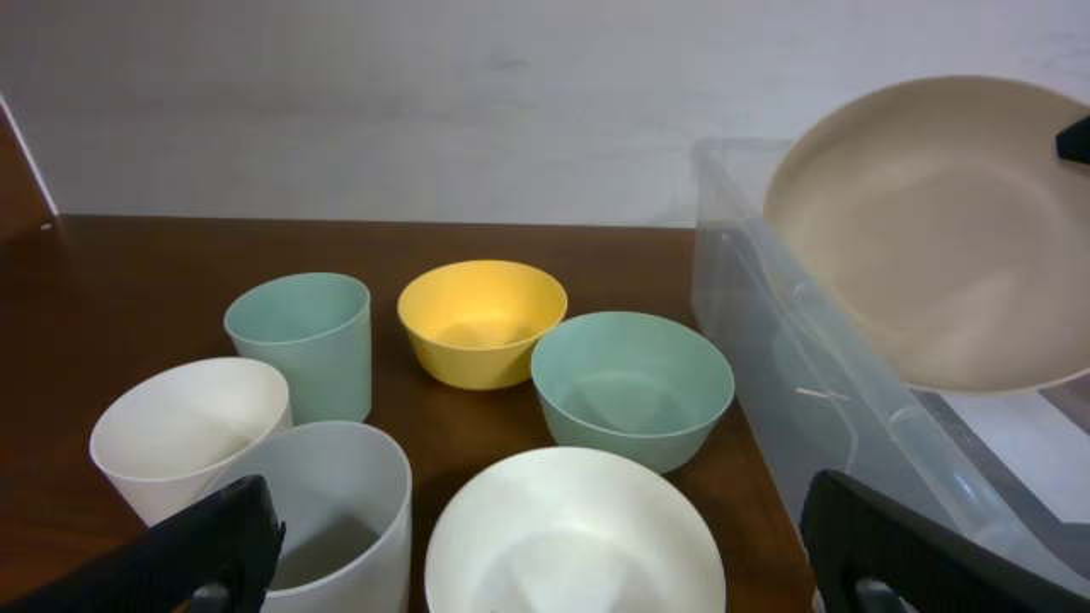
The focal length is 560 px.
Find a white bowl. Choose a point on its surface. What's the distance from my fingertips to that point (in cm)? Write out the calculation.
Where the fingertips would meet: at (541, 503), depth ≈ 9.5 cm
White bowl: at (569, 535), depth ≈ 27.4 cm
Ahead = object depth - fingertip depth = 27.4 - 9.5 = 17.9 cm
Right of the fingertips ≈ 1.2 cm
Down from the fingertips ≈ 7.9 cm
Distance = sqrt(ahead^2 + right^2 + down^2) = sqrt(17.9^2 + 1.2^2 + 7.9^2) = 19.6 cm
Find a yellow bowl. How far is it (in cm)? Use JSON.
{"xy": [482, 305], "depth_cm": 44.7}
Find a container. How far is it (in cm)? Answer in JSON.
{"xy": [835, 414], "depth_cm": 23.7}
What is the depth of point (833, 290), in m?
0.370
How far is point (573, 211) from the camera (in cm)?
62.0
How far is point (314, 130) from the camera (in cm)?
57.9
